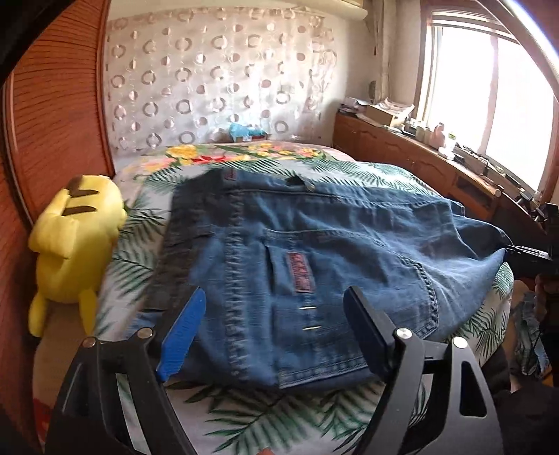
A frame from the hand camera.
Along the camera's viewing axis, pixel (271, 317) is 0.14 m out.
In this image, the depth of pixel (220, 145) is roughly 1.24 m.
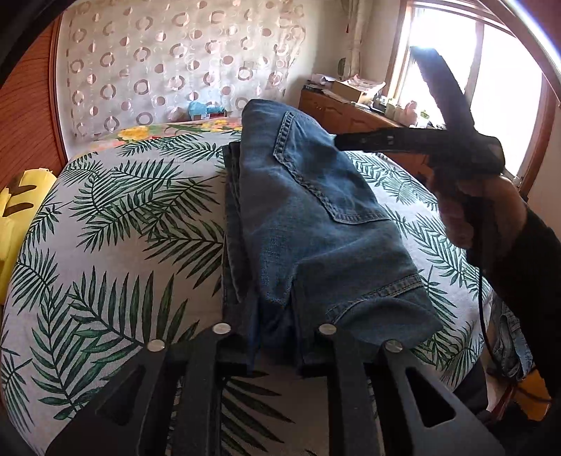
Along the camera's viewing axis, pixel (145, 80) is 1.17 m out.
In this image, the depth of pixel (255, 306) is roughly 0.09 m.
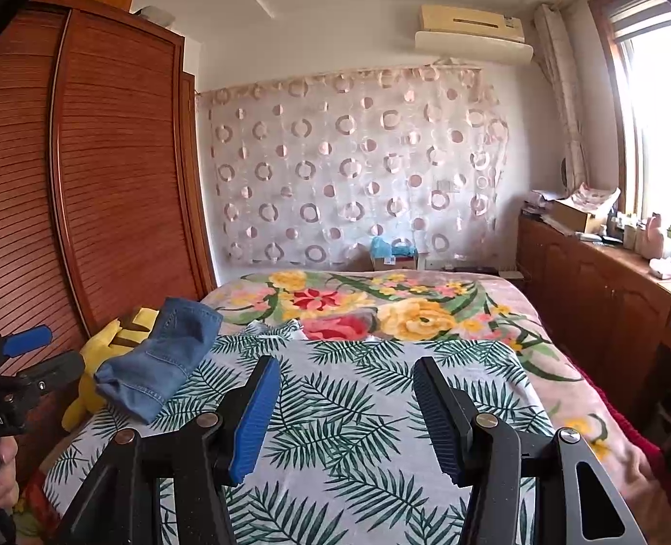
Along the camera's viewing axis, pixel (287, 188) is 2.04 m out.
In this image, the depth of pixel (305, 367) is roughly 0.46 m.
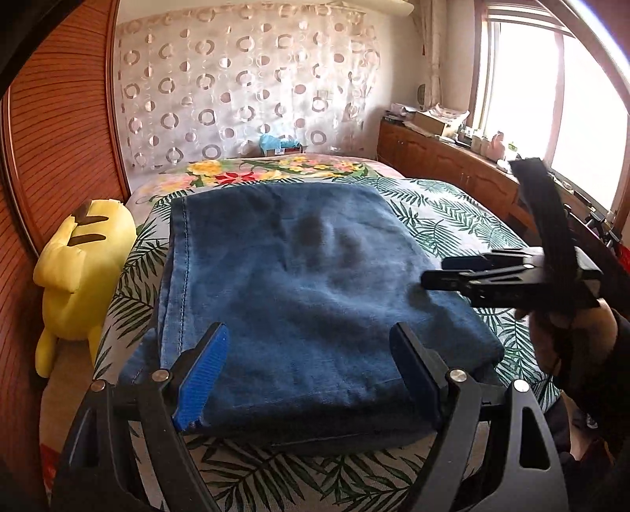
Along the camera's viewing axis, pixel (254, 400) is 0.12 m out.
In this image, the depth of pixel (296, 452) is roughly 0.11 m.
